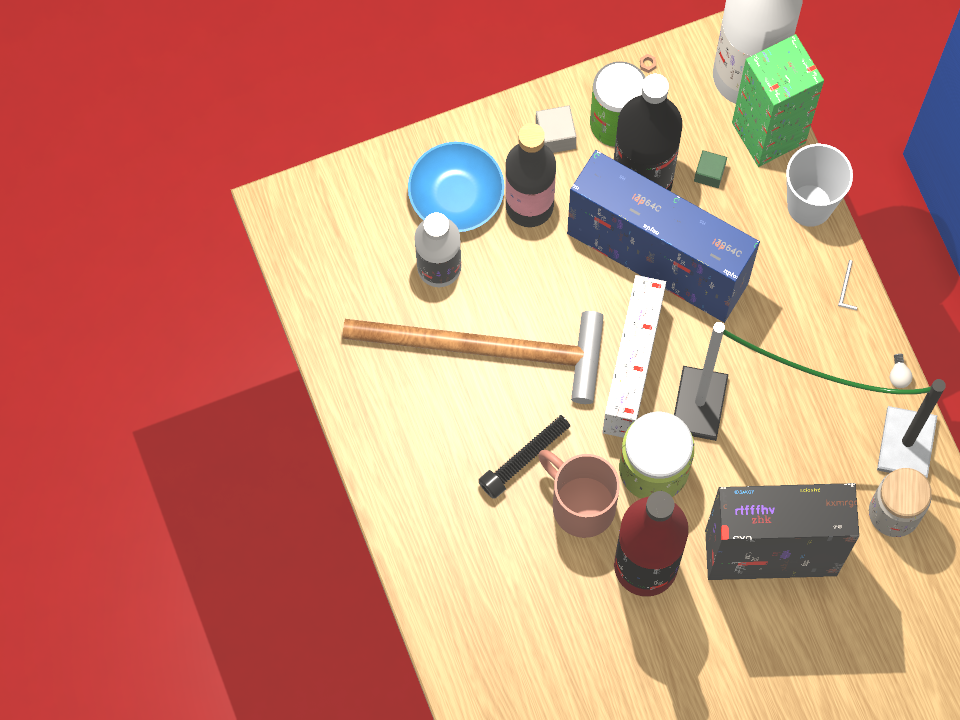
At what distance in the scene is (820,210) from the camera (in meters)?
3.226

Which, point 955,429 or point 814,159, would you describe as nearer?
point 814,159

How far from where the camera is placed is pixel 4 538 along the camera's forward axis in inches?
161.87

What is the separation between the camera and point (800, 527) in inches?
117.37

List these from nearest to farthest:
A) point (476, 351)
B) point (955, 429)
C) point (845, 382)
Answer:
1. point (845, 382)
2. point (476, 351)
3. point (955, 429)

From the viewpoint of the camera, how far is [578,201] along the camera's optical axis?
3177 millimetres

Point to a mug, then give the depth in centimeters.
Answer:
(582, 492), 320.7 centimeters

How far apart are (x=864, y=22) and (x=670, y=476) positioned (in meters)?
1.471

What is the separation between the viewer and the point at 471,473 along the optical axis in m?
3.219

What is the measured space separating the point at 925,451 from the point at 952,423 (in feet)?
3.170

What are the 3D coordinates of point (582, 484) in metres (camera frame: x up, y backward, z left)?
(-0.149, -3.210, -0.122)

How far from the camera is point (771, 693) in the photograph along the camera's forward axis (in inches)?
123.60

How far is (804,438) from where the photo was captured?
3229 millimetres

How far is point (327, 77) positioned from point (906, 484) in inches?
61.03

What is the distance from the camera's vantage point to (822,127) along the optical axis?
169.17 inches

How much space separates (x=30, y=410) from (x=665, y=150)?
141.6 cm

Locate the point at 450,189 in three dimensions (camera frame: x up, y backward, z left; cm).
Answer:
(21.1, -332.0, 3.6)

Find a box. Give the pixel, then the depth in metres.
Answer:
(777, 100), 3.138 metres

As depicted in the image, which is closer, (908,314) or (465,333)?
(465,333)
